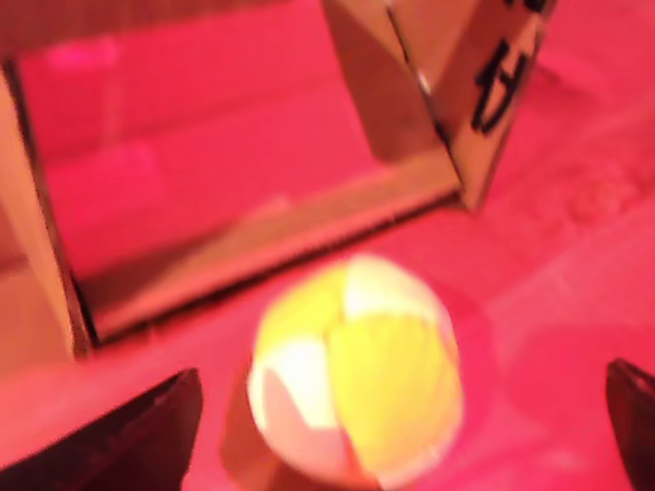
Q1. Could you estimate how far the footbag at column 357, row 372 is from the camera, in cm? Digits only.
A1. 15.4

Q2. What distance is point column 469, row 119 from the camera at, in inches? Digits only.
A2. 9.3

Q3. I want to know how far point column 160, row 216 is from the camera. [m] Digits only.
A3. 0.203

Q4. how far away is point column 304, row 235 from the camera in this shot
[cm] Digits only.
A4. 21.9

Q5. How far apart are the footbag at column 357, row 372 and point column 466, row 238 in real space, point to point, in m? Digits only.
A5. 0.106

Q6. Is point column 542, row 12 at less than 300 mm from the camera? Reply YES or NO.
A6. YES.

